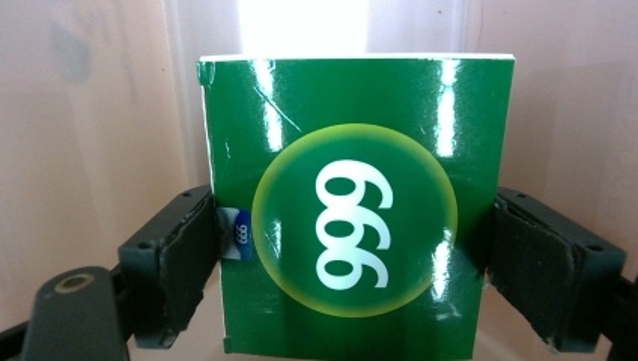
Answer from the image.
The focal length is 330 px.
Where along the depth axis is the spot at pixel [527, 30], counting from the camera?
=> about 6.2 inches
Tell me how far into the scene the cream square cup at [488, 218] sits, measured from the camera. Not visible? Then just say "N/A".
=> N/A
How far would I have to move to get from the spot at pixel [393, 122] to the green carton at [349, 203] in a straight line? Not visible? Then just say "N/A".
=> about 0.9 inches
